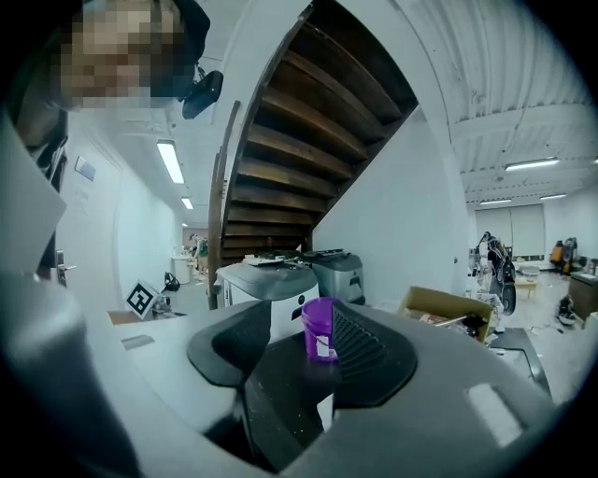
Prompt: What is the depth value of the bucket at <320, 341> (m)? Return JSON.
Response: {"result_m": 0.35}

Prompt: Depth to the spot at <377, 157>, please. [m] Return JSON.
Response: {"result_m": 1.24}

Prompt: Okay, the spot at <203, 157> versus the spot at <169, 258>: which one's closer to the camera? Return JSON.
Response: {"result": "spot at <203, 157>"}

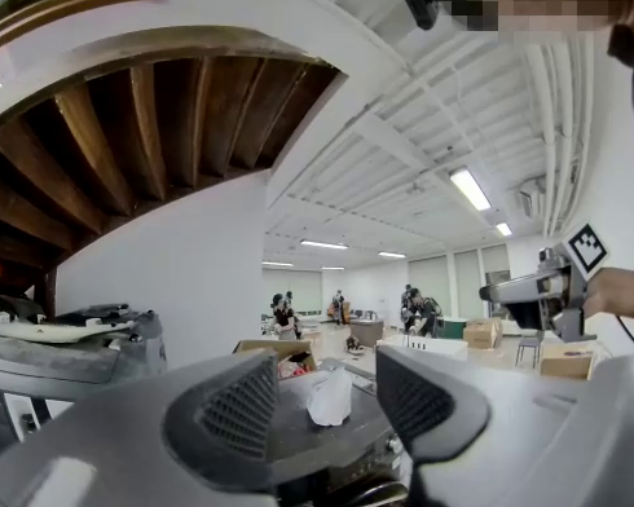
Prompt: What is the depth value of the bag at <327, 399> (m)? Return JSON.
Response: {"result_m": 0.50}

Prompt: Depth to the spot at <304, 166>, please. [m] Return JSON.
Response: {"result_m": 1.67}

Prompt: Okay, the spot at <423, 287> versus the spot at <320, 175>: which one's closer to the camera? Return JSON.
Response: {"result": "spot at <320, 175>"}

